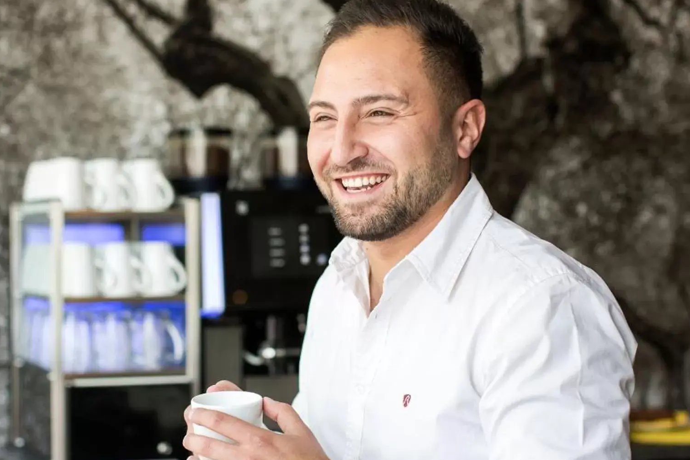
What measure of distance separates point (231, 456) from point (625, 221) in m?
3.84

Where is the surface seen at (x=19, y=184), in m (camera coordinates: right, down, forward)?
(-1.12, -0.16, 4.13)

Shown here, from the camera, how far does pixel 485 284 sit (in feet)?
5.26

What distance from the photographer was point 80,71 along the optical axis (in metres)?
4.23

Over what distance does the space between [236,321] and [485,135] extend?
4.63 ft

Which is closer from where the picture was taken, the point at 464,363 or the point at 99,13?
the point at 464,363

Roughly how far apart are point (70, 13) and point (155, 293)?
1143mm

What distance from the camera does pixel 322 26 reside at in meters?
4.53

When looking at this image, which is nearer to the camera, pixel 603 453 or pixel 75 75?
pixel 603 453

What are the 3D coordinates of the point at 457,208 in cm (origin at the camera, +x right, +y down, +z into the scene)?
(16, -3, 174)

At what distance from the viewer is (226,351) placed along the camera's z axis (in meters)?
3.82

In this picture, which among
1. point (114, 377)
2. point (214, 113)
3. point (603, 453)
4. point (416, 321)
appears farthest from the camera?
point (214, 113)

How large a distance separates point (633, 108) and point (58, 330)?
2.61 m

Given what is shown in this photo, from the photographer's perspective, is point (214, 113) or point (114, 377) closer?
point (114, 377)

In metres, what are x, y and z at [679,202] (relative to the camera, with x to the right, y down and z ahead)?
(1.38, -0.11, 5.06)

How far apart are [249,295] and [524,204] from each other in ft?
4.76

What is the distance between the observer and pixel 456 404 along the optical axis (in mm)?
1583

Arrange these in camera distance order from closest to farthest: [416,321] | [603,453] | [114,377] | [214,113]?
[603,453] < [416,321] < [114,377] < [214,113]

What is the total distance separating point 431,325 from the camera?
1.65 meters

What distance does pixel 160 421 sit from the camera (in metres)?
3.69

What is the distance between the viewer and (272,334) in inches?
154

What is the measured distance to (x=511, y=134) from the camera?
4.80 metres

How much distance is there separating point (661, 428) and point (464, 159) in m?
1.54
